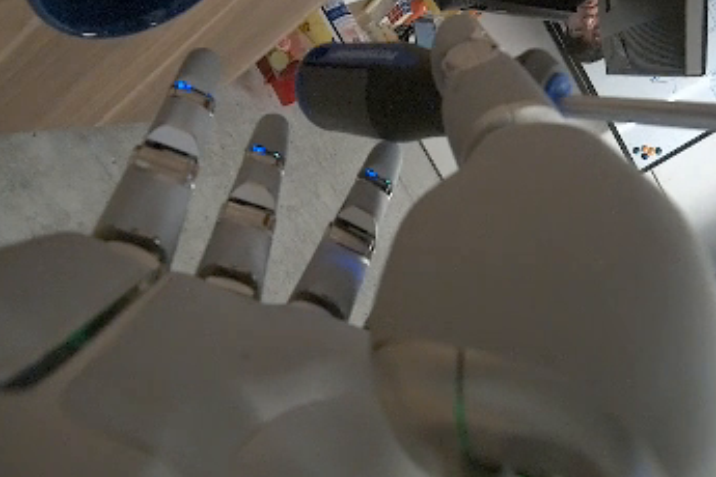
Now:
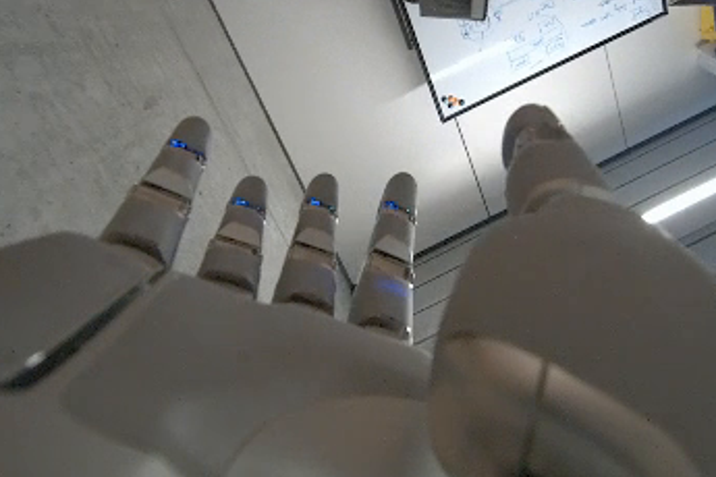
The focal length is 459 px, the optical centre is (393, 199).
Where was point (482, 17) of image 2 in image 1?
[700, 72]
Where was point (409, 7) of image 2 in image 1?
[588, 66]
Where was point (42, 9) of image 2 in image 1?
[288, 137]
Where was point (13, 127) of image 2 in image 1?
[280, 237]
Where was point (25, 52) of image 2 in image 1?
[282, 174]
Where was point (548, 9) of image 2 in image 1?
out of view
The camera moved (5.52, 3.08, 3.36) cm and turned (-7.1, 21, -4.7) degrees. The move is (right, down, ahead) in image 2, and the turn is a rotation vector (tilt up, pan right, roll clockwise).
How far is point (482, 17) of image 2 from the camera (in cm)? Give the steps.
Match in image 1: (700, 72)
Lens distortion: small, but non-square pixels can throw off triangulation
Depth ≈ 68.9 cm
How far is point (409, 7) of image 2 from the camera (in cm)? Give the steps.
Match in image 1: (588, 66)
Lens distortion: small, but non-square pixels can throw off triangulation
Depth ≈ 200.7 cm
